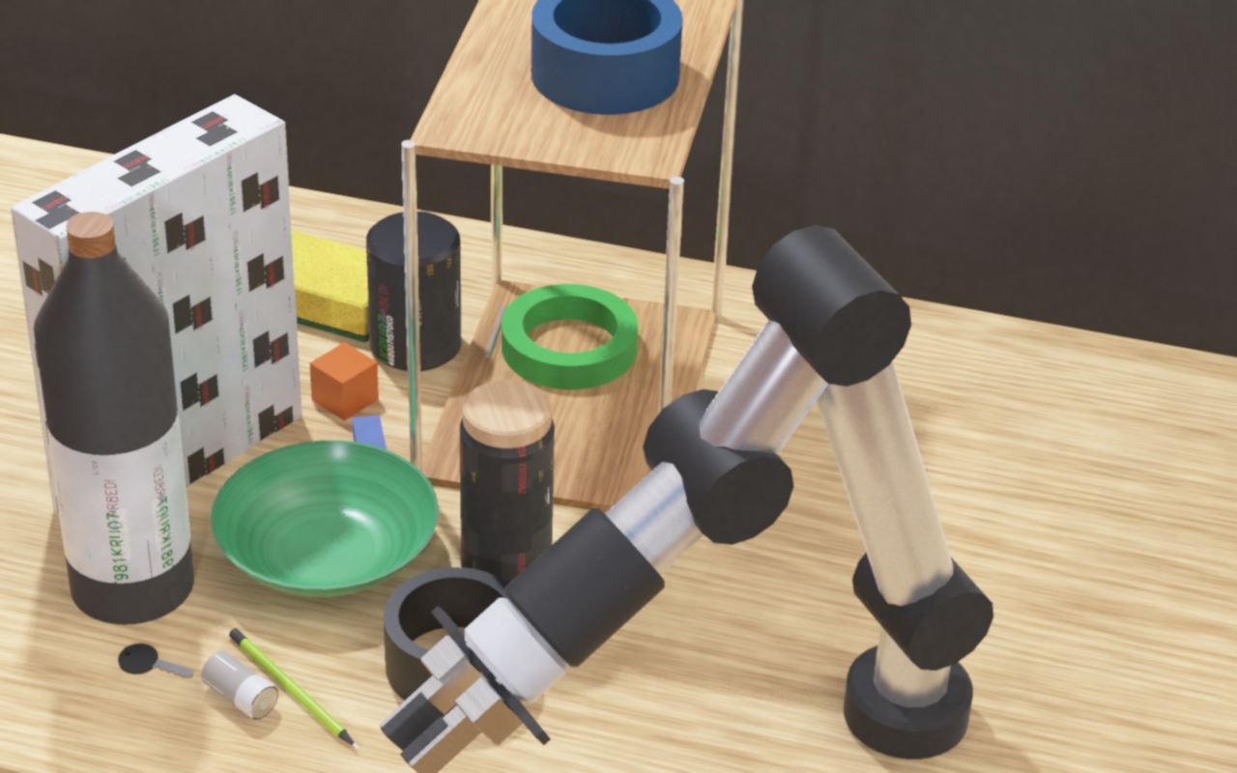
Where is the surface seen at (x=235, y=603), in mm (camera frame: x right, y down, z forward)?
(-273, 154, 1798)

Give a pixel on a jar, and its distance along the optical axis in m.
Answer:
(505, 477), 1.739 m

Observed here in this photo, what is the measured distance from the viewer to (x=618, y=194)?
2304 mm

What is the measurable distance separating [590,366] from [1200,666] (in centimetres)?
52.1

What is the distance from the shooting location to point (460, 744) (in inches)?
59.18

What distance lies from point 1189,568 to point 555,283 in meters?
0.581

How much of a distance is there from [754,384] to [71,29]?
1.115 metres

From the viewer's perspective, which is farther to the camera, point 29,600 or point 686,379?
point 686,379

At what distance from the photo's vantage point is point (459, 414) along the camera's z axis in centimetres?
196.2

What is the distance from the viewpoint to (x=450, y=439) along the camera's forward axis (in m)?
1.938

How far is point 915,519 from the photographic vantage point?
1.569 m

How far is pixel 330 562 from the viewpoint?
6.000ft

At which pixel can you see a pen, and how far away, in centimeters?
(291, 686), 172.5 centimeters

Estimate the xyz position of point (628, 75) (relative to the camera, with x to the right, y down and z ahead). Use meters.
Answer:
(0.007, -0.214, 1.740)

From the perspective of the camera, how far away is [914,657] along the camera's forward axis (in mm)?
1633

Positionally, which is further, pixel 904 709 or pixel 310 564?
pixel 310 564

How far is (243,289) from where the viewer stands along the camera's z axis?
1.844 meters

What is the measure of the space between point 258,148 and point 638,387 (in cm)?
38.0

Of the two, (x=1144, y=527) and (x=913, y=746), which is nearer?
(x=913, y=746)
